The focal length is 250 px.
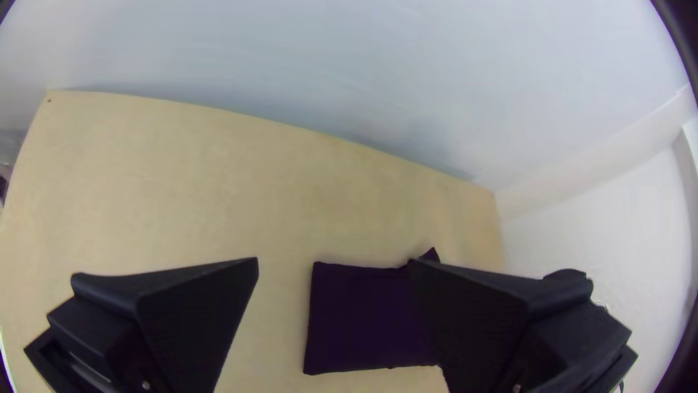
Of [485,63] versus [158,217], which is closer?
[158,217]

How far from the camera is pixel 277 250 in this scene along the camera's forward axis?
0.34 m

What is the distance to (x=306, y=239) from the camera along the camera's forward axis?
364mm

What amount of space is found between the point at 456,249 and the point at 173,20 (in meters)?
0.68

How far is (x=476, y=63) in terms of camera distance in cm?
32.4

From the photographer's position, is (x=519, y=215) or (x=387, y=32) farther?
(x=519, y=215)

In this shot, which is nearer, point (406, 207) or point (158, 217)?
point (158, 217)

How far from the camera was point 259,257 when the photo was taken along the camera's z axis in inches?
12.71

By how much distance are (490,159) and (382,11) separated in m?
0.59

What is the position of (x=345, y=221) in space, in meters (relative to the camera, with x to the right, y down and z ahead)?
(0.023, 0.033, 0.405)

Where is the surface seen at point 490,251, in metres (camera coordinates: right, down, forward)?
(0.447, 0.141, 0.595)

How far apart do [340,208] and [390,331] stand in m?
0.22

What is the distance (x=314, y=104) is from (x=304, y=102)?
0.02 metres

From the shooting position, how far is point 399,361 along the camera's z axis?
0.34 m

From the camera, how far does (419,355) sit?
350 millimetres

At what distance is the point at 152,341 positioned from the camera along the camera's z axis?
4.0 centimetres

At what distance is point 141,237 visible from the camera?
25.3 cm

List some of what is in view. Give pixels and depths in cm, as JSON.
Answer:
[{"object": "shirt", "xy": [363, 320], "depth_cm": 34.9}]
